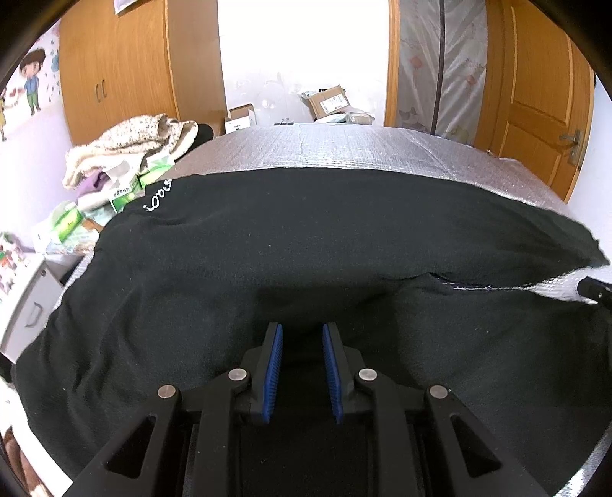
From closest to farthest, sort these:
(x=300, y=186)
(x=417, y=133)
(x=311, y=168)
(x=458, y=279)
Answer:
(x=458, y=279), (x=300, y=186), (x=311, y=168), (x=417, y=133)

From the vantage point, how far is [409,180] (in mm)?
241

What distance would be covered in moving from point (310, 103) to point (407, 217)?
3.830 ft

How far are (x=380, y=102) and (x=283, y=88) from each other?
0.560 meters

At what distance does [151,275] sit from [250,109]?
4.467 feet

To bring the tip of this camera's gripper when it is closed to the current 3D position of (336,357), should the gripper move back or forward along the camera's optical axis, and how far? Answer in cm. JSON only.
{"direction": "back", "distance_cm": 4.4}

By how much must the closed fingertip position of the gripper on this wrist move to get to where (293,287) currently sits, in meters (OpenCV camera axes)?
(-0.005, -0.024, 0.004)

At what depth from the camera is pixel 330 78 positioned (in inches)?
38.84

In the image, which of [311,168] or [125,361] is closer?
[125,361]

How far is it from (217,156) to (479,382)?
428 mm

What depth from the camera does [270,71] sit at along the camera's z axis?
3.192 ft

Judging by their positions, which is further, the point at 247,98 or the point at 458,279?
the point at 247,98

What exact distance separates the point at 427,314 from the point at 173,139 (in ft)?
2.593

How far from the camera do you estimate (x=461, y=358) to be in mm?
101

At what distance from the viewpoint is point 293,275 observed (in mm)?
138

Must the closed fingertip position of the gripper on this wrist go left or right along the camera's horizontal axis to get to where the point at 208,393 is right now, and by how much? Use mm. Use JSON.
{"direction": "left", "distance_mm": 31}

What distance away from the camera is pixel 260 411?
63 mm

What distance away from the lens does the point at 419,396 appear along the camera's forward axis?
65mm

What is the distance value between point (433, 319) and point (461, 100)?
6.190ft

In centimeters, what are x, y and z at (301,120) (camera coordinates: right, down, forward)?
(-0.9, -86.5, 118.6)

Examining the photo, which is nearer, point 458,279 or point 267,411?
point 267,411

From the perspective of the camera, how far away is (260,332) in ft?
0.386

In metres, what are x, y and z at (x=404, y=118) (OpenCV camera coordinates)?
(0.701, -1.031, 1.273)

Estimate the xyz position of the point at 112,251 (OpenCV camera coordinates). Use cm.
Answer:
(-16.1, -1.4, 14.9)

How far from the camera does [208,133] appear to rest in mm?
692

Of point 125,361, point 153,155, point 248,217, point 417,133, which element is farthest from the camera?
point 153,155

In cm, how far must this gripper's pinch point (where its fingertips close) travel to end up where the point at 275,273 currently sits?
3.6
